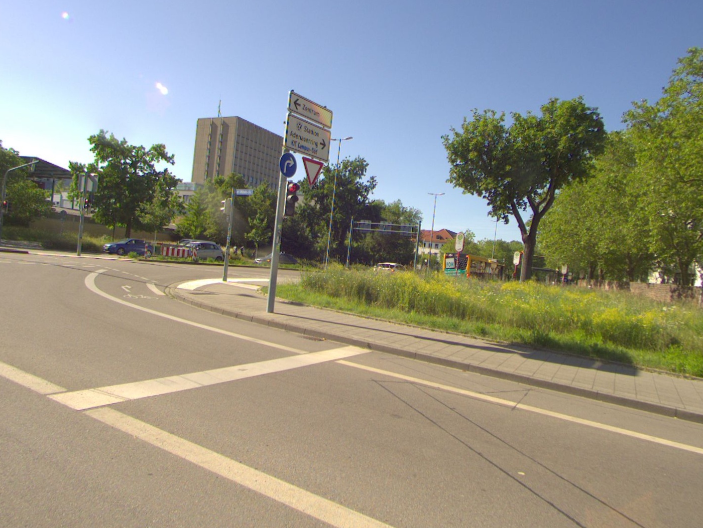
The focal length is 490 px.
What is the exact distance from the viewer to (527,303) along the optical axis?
14.8 metres

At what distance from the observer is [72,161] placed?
50.0 meters

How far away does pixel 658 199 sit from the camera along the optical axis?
35207 mm

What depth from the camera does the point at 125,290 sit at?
45.4 ft

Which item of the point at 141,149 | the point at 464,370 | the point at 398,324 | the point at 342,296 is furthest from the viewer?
the point at 141,149

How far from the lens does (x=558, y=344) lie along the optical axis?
436 inches

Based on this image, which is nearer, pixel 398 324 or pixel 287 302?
pixel 398 324

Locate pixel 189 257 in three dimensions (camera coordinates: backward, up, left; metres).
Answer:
(-32.23, 0.44, 10.78)

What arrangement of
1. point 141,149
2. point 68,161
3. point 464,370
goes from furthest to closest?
point 141,149 > point 68,161 > point 464,370

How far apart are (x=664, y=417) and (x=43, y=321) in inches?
381

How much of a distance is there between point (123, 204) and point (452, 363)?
155 feet

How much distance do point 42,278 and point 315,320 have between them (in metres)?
8.45

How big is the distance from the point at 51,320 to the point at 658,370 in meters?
11.3

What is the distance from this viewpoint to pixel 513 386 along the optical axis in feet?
26.3

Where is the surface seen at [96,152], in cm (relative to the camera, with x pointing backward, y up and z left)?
(-5091, 1136, 2707)

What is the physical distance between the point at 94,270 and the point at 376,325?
1138cm

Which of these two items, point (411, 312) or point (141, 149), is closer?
point (411, 312)

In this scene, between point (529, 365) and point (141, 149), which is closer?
point (529, 365)

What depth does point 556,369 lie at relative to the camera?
9.24 m

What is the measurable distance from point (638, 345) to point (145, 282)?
14450 millimetres

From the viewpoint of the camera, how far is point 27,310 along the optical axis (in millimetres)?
8703

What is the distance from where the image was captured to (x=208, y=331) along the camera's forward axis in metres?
9.23

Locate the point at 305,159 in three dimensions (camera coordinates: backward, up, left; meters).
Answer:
(-12.31, 2.53, 1.16)
